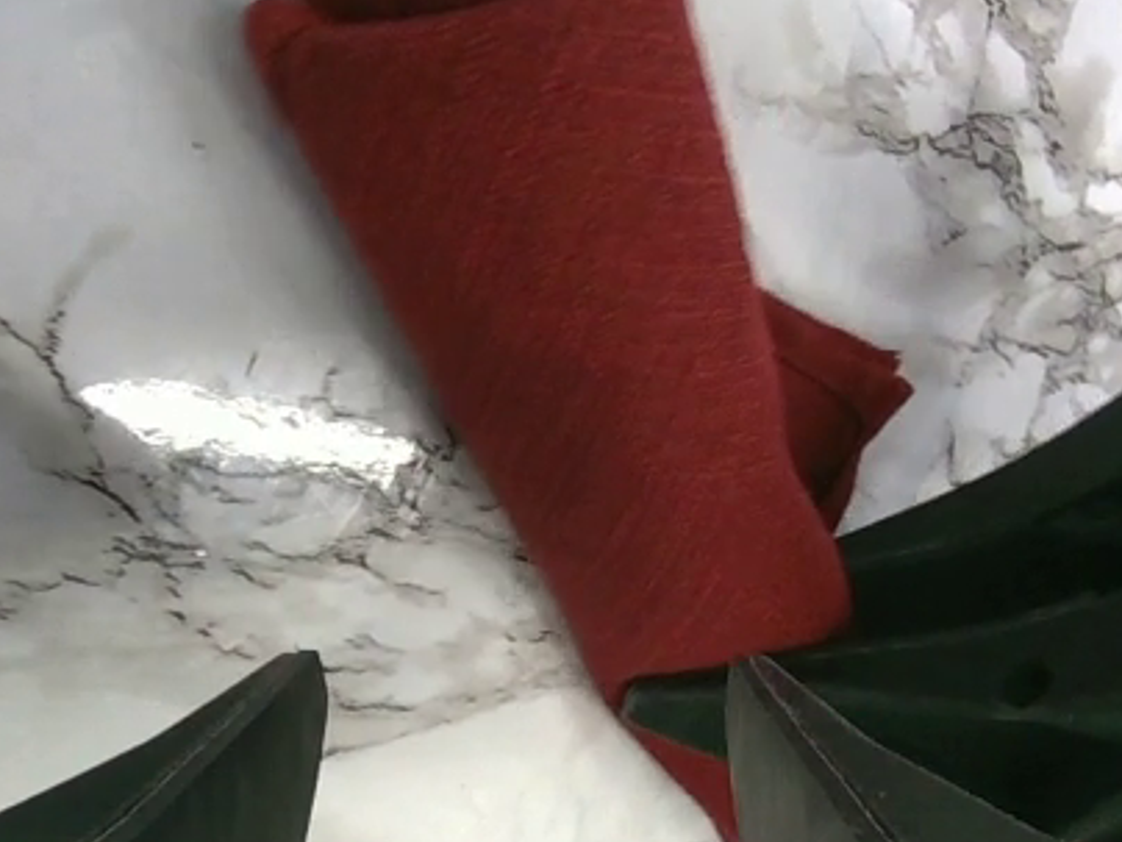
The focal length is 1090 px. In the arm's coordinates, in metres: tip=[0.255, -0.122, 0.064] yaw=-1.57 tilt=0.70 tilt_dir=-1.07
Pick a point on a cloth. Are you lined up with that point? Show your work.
Cloth: at (484, 70)
Going straight down, the gripper lands at: (345, 519)
Offset right in the image: about 0.014 m
Offset up in the image: about 0.073 m
Image right, in the arm's axes = (cos(yaw), sin(yaw)) = (cos(-1.57), sin(-1.57)) = (0.001, -1.000)
Image up, in the arm's axes = (-sin(yaw), cos(yaw)) = (1.000, 0.001)
Move = offset right * image right + offset up * image up = 0.014 * (0.001, -1.000) + 0.073 * (1.000, 0.001) = (0.073, -0.014) m
Target = tip + move = (0.255, -0.122) + (0.073, -0.014) = (0.328, -0.136) m
Distance to move = sqrt(0.073^2 + (-0.014)^2) = 0.074 m
Lined up (within 0.02 m)? 0.074 >= 0.02, so no
